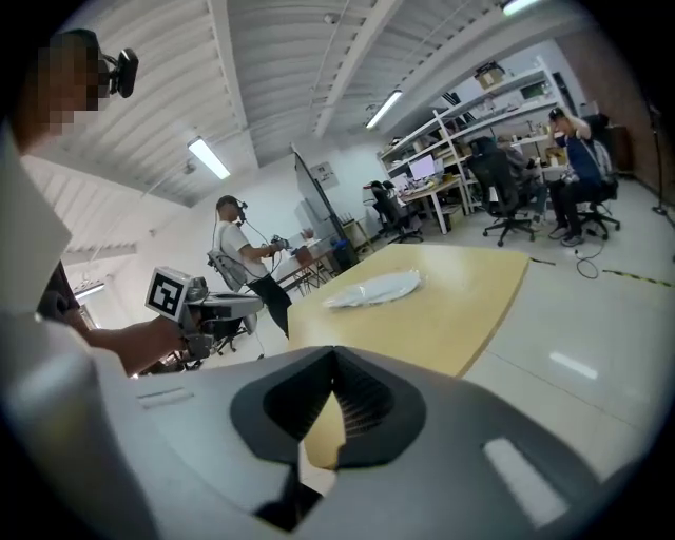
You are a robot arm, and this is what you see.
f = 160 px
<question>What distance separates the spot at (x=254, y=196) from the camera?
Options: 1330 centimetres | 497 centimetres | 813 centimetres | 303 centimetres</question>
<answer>303 centimetres</answer>
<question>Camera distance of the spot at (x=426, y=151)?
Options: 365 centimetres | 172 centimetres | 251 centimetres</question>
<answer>251 centimetres</answer>
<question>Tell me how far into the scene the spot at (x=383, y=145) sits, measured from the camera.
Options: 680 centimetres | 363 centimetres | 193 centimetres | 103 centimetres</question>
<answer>363 centimetres</answer>
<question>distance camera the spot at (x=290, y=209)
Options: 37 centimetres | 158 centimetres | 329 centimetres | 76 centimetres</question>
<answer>329 centimetres</answer>
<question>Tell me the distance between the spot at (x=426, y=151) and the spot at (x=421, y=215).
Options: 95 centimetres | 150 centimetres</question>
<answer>150 centimetres</answer>
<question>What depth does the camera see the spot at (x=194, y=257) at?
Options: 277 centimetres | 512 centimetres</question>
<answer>277 centimetres</answer>
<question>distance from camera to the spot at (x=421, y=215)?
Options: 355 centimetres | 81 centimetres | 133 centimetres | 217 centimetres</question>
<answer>355 centimetres</answer>
